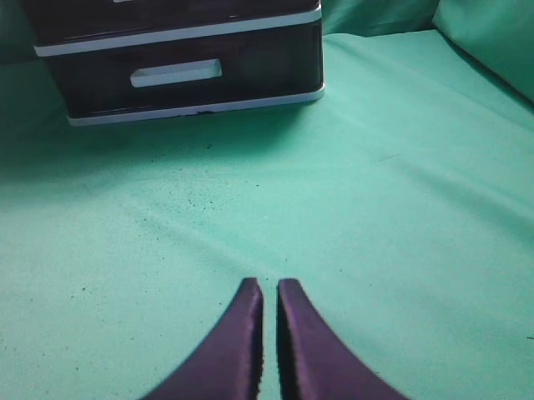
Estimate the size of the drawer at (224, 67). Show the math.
Actual size: about 32.1 cm
Edge pixels: (60, 90), (321, 55)
Size in the image = sqrt((321 - 60)^2 + (90 - 55)^2) = 263 px
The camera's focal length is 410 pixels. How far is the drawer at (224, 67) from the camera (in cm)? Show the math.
Depth = focal length * actual size / size in the image = 410 * 32.1 / 263 = 50.0 cm
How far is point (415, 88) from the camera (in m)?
0.474
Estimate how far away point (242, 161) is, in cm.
40.8
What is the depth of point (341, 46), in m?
0.608
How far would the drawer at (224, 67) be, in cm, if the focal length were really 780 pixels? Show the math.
Depth = focal length * actual size / size in the image = 780 * 32.1 / 263 = 95.2 cm
